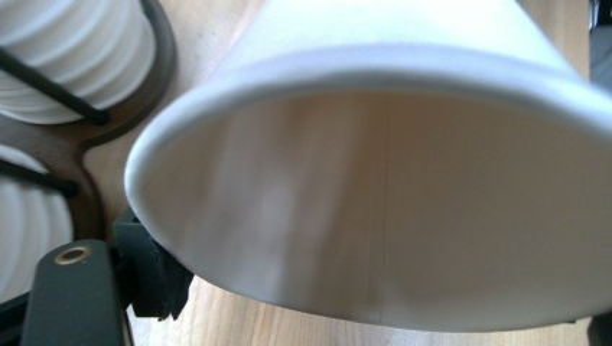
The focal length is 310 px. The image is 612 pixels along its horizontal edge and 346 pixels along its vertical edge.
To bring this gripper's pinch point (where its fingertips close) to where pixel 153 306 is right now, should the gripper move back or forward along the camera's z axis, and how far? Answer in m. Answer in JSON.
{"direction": "back", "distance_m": 0.041}

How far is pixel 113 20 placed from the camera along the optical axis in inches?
4.91

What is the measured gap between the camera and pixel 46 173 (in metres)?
0.13

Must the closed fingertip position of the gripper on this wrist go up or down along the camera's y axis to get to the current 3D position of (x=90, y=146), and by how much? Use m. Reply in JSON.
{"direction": "up", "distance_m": 0.020}

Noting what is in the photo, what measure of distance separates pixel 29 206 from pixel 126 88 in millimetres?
65

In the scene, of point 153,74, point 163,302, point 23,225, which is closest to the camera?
point 163,302

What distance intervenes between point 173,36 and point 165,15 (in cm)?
1.2

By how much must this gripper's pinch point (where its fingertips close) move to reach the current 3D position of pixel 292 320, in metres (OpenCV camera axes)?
(-0.017, 0.067, 0.042)

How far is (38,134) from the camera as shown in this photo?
0.15 m

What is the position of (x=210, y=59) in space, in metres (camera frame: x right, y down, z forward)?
(-0.054, -0.065, 0.180)

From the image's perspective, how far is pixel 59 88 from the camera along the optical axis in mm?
122

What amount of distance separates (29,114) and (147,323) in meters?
0.11

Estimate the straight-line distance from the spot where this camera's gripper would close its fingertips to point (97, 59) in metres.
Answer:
0.11

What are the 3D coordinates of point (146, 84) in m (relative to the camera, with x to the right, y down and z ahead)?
(-0.081, -0.045, 0.159)

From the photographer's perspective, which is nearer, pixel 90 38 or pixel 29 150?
pixel 90 38

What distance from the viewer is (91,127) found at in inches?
5.99

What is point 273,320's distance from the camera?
15.3 cm

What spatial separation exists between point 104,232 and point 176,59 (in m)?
0.10

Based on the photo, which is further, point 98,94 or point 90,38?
point 98,94

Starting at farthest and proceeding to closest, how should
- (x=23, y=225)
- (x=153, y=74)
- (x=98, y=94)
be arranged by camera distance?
(x=153, y=74) → (x=98, y=94) → (x=23, y=225)

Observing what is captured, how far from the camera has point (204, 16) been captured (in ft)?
0.61

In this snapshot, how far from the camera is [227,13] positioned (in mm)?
188

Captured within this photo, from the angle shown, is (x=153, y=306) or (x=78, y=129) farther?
(x=78, y=129)

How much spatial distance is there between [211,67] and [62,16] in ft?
0.26

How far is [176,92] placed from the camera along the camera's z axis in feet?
0.57

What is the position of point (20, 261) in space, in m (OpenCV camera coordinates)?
(-0.103, 0.032, 0.113)
